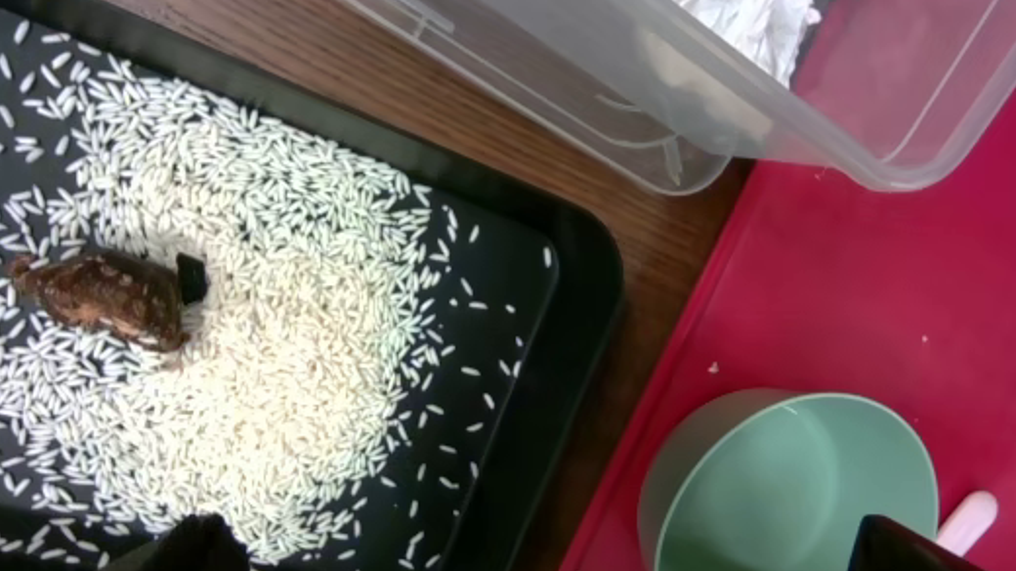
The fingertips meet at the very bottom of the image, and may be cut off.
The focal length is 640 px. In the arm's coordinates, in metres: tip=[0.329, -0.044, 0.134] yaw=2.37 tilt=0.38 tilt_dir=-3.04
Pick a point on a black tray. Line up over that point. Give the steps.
Black tray: at (567, 306)
Going straight down, the gripper lands at: (448, 350)
Offset right in the image ≈ 0.044 m
Offset up in the image ≈ 0.016 m
Image right, in the arm's axes = (cos(yaw), sin(yaw)) = (cos(2.37), sin(2.37)) = (-0.717, 0.697)
Image up, in the arm's axes = (-sin(yaw), cos(yaw)) = (-0.697, -0.717)
Move = offset right × image right + offset up × image up = 0.044 × (-0.717, 0.697) + 0.016 × (-0.697, -0.717) = (-0.043, 0.019) m
Goal = tip + move = (0.329, -0.044) + (-0.043, 0.019) = (0.286, -0.025) m
Distance to move = √((-0.043)² + 0.019²) = 0.047 m
Lined up to begin with (within 0.02 m)? 0.047 ≥ 0.02, so no
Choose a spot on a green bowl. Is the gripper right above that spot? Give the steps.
Green bowl: at (792, 528)
Going straight down, the gripper lands at: (448, 350)
Offset right in the image ≈ 0.152 m
Offset up in the image ≈ -0.088 m
Image right, in the arm's axes = (cos(yaw), sin(yaw)) = (cos(2.37), sin(2.37)) = (-0.717, 0.697)
Image up, in the arm's axes = (-sin(yaw), cos(yaw)) = (-0.697, -0.717)
Move = offset right × image right + offset up × image up = 0.152 × (-0.717, 0.697) + (-0.088) × (-0.697, -0.717) = (-0.048, 0.169) m
Goal = tip + move = (0.329, -0.044) + (-0.048, 0.169) = (0.281, 0.125) m
Distance to move = √((-0.048)² + 0.169²) = 0.176 m
Lined up (within 0.02 m)? 0.176 ≥ 0.02, so no
